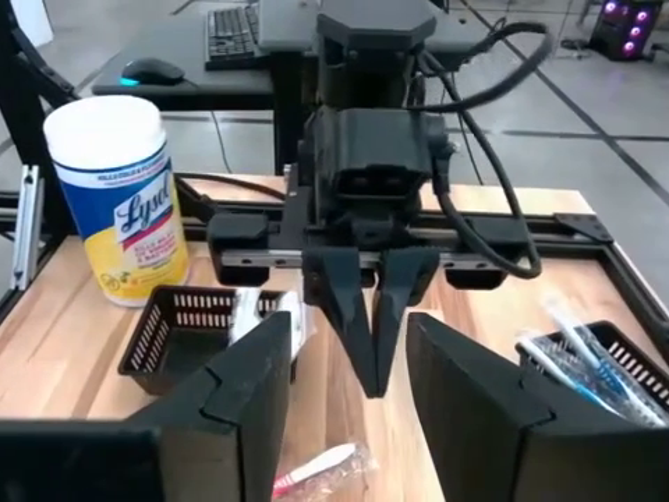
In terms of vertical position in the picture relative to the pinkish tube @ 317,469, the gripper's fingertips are further up.
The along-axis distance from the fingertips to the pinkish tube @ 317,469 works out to 19cm.
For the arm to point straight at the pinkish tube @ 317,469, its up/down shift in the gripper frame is 25cm down.
